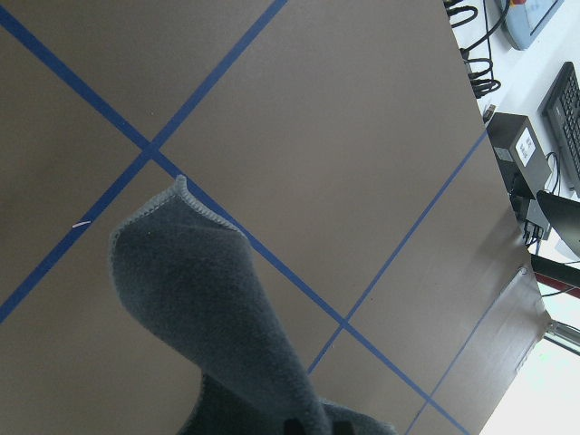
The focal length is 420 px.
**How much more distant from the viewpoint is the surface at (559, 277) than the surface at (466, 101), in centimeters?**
34

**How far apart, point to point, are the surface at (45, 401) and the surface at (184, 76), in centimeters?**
33

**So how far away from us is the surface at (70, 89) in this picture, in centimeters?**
34

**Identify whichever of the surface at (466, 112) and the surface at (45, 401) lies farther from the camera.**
surface at (466, 112)

